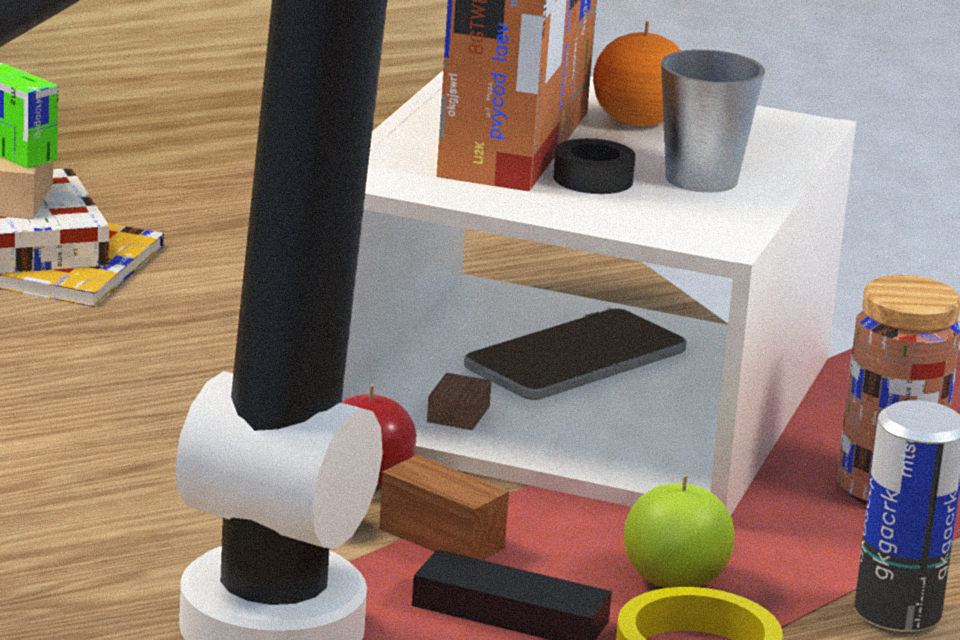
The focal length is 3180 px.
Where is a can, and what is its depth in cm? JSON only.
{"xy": [909, 517], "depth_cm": 187.4}
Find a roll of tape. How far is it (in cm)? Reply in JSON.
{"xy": [594, 166], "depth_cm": 203.9}
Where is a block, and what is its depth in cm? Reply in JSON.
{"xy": [459, 401], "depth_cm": 209.7}
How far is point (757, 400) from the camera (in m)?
2.05
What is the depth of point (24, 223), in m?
2.30
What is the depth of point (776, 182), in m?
2.09
